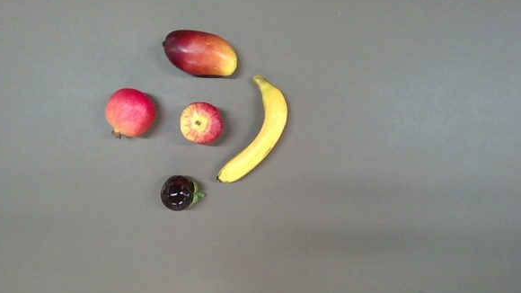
Q1. What does the plain red round fruit seen at (130,110) measure across?
(A) 0.08 m
(B) 0.18 m
(C) 0.12 m
(D) 0.05 m
A1. A

Q2. Guess how far the banana is from the lens.
(A) 0.58 m
(B) 0.34 m
A2. A

Q3. Any idea how far the banana seen at (256,151) is from the plain red round fruit seen at (130,110)?
(A) 0.21 m
(B) 0.12 m
A3. A

Q4. what is distance of the plain red round fruit seen at (130,110) to the camera
(A) 1.17 m
(B) 5.14 m
(C) 2.45 m
(D) 0.56 m
A4. D

